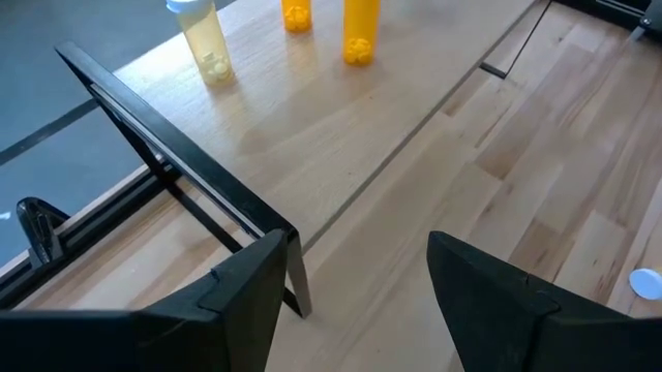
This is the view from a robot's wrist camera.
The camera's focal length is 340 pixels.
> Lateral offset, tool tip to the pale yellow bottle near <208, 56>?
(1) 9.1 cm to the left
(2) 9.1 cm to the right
1
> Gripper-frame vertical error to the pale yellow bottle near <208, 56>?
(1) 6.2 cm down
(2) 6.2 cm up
2
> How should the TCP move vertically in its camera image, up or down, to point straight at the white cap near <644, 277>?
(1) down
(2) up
1
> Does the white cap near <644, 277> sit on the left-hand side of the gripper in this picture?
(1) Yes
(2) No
2
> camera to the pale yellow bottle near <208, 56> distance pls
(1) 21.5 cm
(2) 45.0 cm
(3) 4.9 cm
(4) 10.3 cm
1
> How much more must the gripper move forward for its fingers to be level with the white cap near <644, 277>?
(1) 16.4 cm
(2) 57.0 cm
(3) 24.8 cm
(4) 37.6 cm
1
